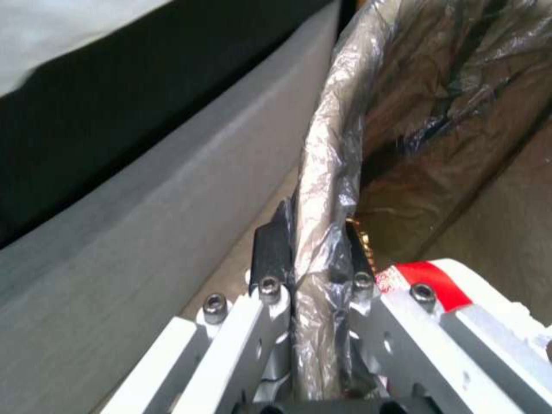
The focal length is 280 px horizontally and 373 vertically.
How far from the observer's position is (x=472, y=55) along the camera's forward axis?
0.16m

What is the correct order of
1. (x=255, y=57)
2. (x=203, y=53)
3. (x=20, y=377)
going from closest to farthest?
(x=20, y=377) < (x=203, y=53) < (x=255, y=57)

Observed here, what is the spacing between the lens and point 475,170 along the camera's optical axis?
0.624 ft

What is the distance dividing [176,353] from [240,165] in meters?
0.40

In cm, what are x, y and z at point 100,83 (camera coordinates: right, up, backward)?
(-14.8, 8.1, -23.7)

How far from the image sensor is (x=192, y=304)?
1.559ft

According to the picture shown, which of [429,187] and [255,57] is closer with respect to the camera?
[429,187]

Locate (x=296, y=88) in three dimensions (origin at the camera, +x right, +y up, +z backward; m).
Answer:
(0.043, 0.183, -0.565)

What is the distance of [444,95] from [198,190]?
0.31 metres

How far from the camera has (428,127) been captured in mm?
182

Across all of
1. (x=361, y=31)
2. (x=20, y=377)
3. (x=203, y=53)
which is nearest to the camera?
(x=361, y=31)

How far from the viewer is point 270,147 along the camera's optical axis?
540mm

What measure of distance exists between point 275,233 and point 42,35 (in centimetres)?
19.8

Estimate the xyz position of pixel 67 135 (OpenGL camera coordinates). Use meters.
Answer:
(-0.171, 0.046, -0.229)

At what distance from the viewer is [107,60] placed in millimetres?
233

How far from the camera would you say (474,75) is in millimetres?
163

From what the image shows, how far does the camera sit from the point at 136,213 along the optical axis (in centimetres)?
31.1

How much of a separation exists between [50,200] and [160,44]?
0.14m

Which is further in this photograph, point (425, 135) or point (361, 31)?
point (425, 135)

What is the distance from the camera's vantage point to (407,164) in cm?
19.6

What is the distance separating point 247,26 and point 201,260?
0.909ft

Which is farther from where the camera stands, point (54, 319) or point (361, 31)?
point (54, 319)

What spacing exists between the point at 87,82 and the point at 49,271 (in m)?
0.13
